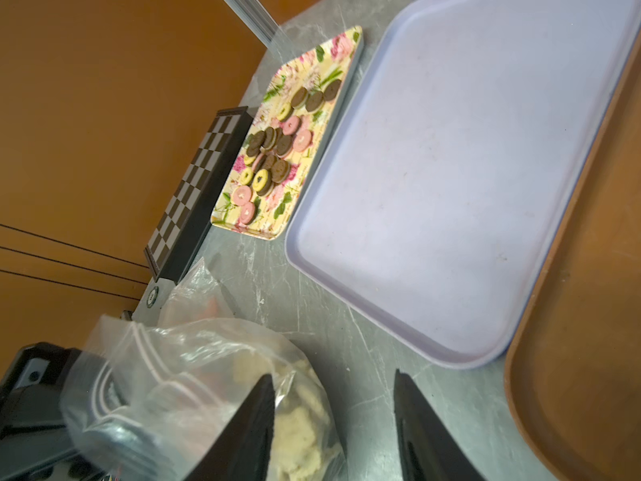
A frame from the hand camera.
[request] the depth at pixel (566, 291), in cm?
[reply] 13.4 cm
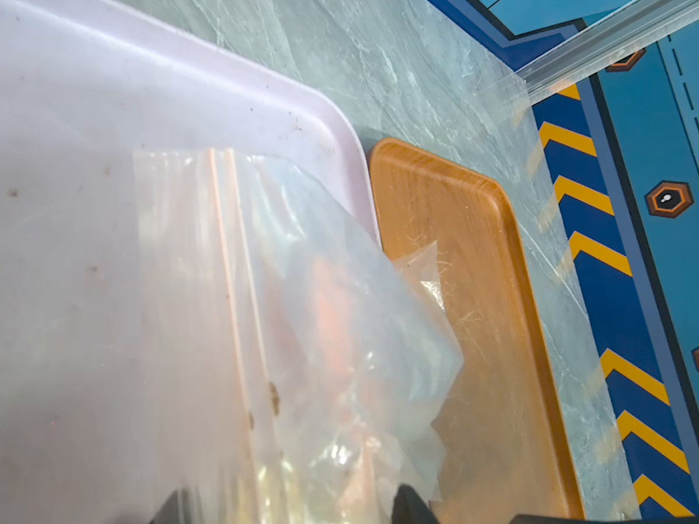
[request] the depth at pixel (415, 522), in cm?
[reply] 7.7 cm
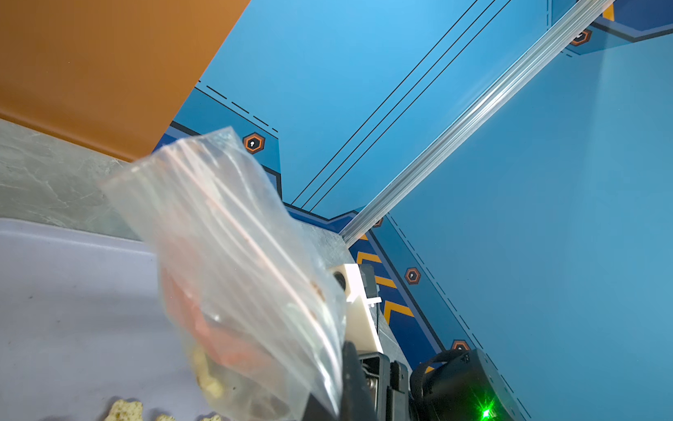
[request] the depth at pixel (557, 316), in cm?
[reply] 57.2 cm
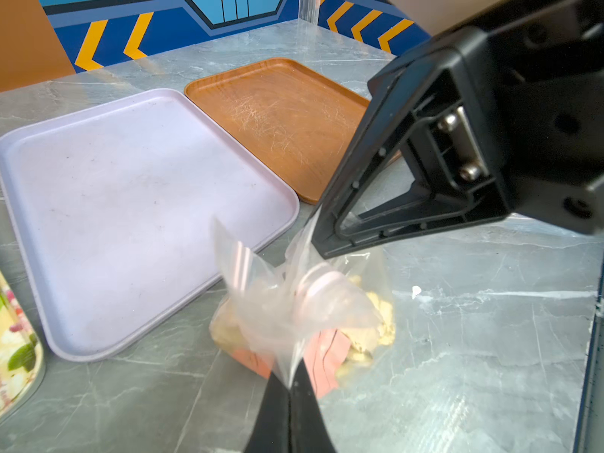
[request] the depth at pixel (260, 213), in cm?
[reply] 26.0 cm
